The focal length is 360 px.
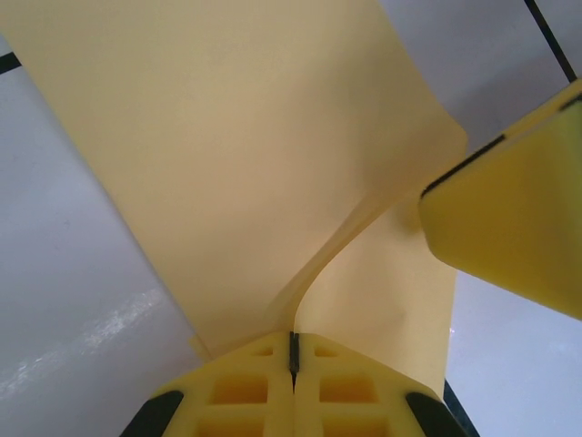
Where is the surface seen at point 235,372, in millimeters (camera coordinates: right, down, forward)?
(-11, 30, 71)

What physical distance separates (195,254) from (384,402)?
0.187 feet

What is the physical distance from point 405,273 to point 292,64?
0.069 m

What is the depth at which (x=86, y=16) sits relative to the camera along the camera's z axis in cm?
9.3

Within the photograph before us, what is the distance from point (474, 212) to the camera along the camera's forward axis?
0.229 feet

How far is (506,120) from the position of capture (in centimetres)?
11.8

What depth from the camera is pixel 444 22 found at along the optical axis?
11.6cm

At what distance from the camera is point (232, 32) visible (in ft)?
0.331

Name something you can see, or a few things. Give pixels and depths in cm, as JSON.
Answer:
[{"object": "yellow paper sheet", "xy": [255, 164], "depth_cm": 10.0}]

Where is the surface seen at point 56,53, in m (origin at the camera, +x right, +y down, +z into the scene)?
(-0.059, -0.043, 0.091)

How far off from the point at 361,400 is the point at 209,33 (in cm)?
10.0

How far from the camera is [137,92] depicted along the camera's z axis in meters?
0.094

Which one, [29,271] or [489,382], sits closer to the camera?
[29,271]

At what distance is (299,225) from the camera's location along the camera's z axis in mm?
101

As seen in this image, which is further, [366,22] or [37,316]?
[366,22]

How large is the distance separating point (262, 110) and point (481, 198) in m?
0.061

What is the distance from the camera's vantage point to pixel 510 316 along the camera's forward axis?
4.44 inches

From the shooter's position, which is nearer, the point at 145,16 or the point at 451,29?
the point at 145,16
